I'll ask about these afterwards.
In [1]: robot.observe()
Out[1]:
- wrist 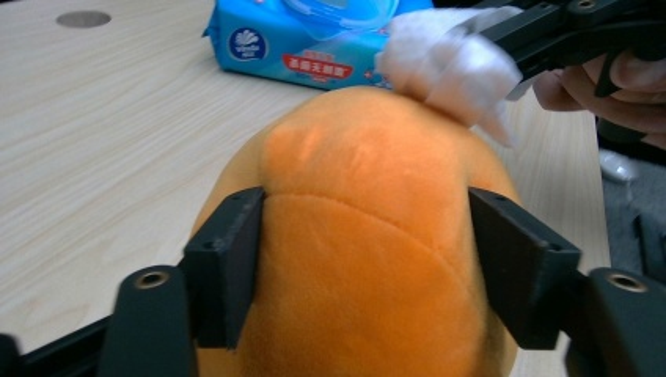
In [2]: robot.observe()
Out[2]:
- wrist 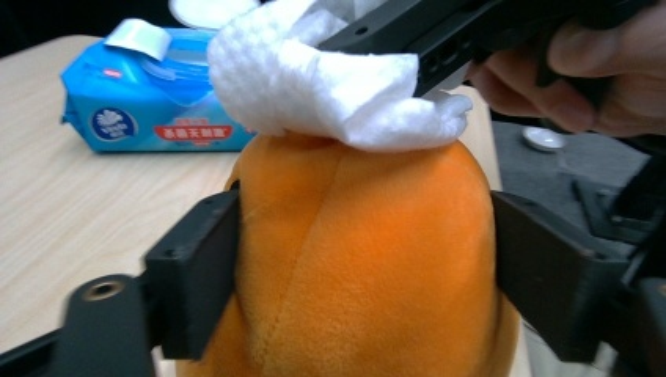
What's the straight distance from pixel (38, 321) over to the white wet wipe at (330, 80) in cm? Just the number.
21.1
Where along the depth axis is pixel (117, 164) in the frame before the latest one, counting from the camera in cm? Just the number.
21.6
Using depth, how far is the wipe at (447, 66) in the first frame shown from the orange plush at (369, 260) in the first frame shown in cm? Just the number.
6.5
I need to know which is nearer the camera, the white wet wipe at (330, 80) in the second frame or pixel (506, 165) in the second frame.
white wet wipe at (330, 80) in the second frame
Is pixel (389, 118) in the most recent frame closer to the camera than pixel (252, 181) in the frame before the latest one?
yes
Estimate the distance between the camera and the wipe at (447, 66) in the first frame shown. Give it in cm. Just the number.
10.3
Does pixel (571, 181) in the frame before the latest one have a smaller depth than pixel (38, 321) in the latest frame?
no
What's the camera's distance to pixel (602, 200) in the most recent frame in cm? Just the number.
120.9
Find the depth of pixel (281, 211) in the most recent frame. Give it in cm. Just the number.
7.9
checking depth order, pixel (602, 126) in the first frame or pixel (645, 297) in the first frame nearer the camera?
pixel (645, 297) in the first frame
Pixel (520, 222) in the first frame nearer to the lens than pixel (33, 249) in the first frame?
yes
